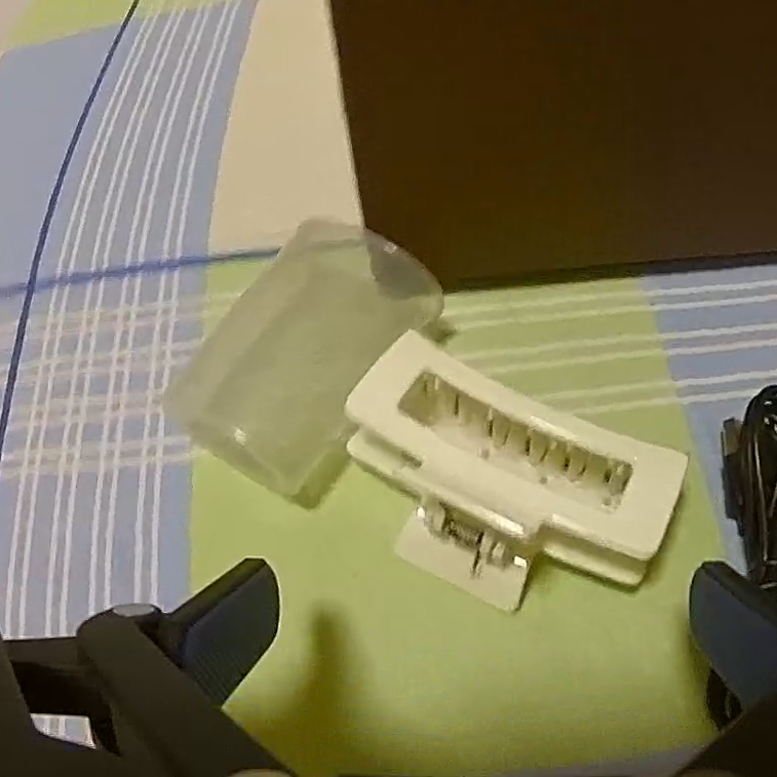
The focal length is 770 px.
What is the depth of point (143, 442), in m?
0.216
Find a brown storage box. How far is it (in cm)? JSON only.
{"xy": [555, 96], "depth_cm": 18.1}
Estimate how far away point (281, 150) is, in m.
0.277
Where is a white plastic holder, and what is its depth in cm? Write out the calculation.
Position in the image: (509, 480)
Endpoints: (349, 420), (652, 559)
Apparent size = sqrt((652 - 349)**2 + (559 - 420)**2) = 333 px
True size ~ 8.3 cm
Depth = focal length * true size / apparent size = 770 * 8.3 / 333 = 19.2 cm
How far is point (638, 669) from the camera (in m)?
0.183
